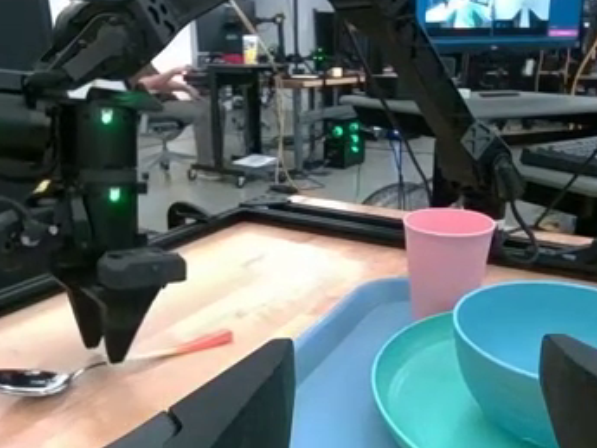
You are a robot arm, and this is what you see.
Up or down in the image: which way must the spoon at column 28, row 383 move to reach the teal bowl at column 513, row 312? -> up
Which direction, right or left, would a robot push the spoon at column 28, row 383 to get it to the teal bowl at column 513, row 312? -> right
